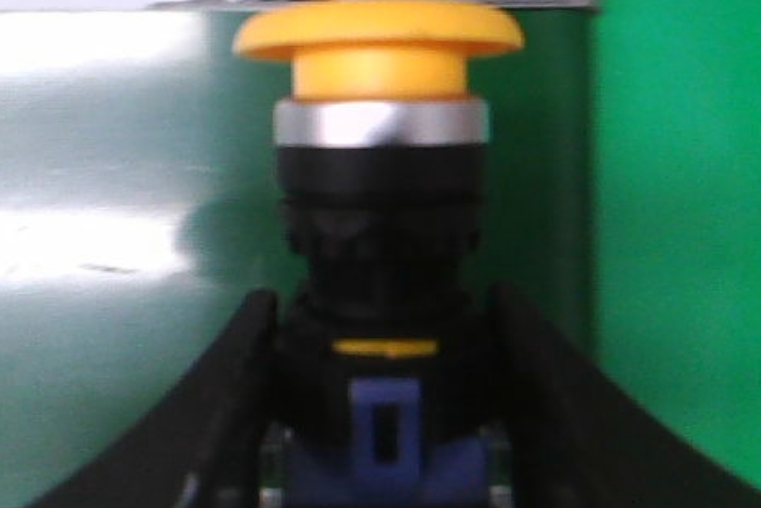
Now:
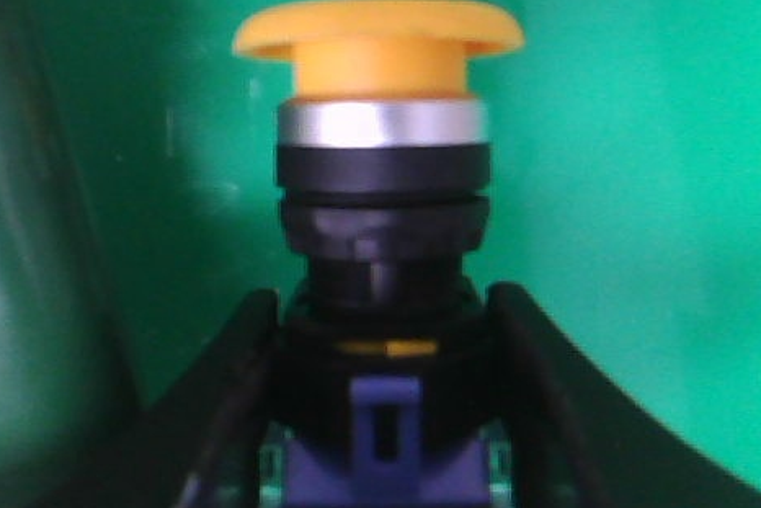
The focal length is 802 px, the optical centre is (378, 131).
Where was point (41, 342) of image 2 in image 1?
[592, 252]
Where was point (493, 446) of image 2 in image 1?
on the gripper
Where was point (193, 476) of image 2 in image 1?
on the gripper
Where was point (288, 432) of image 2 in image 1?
on the gripper
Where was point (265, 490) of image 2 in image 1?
on the gripper
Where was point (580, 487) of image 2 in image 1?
on the gripper
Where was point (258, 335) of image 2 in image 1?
on the gripper
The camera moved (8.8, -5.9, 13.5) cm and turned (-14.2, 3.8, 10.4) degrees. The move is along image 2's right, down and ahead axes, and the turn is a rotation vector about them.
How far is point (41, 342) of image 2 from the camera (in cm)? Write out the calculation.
In image 1: (592, 252)
Lens distortion: small
Corrected for the turn = (592, 252) rotated by (14.2, -3.8, -10.4) degrees = (536, 18)
Disparity in x = 536 - 41 = 495 px
Pixels from centre = 536 - 378 = 158 px
Depth = (focal length × move right - pixels from centre × move ahead) / disparity = (802 × 8.8 - 158 × 13.5) / 495 = (7057.6 - 2133) / 495 = 4924.6 / 495 = 9.9 cm
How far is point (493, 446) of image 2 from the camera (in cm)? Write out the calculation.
In image 1: it moves with the camera, so can't triangulate
Depth ≈ 8.3 cm
